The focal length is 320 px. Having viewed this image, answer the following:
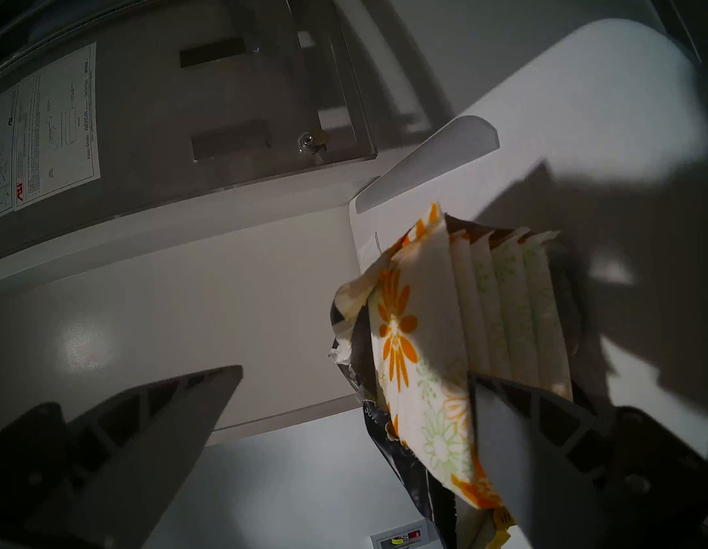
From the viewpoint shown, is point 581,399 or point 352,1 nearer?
point 581,399

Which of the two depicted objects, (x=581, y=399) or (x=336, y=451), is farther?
(x=336, y=451)

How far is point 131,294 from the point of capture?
2.103 ft

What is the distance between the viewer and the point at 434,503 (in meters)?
0.120

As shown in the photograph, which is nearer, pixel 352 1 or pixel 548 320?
pixel 548 320

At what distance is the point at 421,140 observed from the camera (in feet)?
1.466

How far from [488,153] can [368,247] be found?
1.186ft

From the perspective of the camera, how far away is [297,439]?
2.301 metres

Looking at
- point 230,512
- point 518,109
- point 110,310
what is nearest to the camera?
point 518,109

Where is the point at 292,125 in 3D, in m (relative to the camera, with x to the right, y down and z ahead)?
(-0.068, -0.169, 0.349)

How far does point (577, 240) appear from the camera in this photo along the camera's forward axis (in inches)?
5.27

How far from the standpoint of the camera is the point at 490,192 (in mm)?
190

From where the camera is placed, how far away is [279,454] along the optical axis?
7.528 feet

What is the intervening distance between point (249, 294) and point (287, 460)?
2162 millimetres

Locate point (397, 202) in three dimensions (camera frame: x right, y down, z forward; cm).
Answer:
(5.0, -8.1, 35.6)

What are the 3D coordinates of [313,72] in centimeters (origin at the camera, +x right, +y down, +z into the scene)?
(-4.9, -25.8, 38.6)

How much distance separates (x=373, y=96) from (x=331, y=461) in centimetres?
259.8

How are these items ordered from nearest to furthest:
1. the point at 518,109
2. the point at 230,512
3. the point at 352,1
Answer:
the point at 518,109, the point at 352,1, the point at 230,512

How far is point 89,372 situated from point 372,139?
799 mm

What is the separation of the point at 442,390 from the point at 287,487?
2833 millimetres

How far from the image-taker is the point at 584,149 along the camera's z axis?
0.119 metres

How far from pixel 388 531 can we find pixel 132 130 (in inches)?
131.26

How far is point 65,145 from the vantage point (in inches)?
12.28
